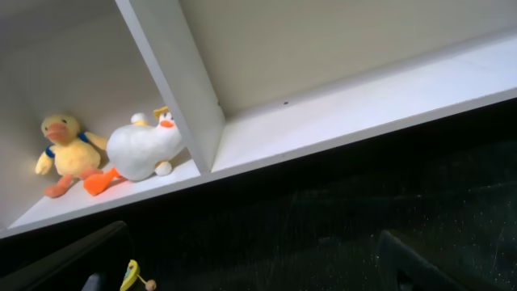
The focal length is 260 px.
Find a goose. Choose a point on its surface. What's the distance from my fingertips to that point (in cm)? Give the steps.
Where the fingertips would meet: at (259, 226), depth ≈ 9.8 cm
Goose: at (141, 149), depth ≈ 32.2 cm
Ahead = object depth − fingertip depth = 32.2 − 9.8 = 22.4 cm
Right of the fingertips ≈ -14.4 cm
Down from the fingertips ≈ -2.7 cm
Total distance = √(ahead² + right² + down²) = √(22.4² + (-14.4)² + (-2.7)²) = 26.8 cm
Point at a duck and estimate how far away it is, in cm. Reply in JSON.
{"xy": [69, 149], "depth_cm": 41.2}
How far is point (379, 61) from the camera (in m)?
0.422
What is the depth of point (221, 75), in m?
0.421
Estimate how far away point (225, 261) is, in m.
0.292
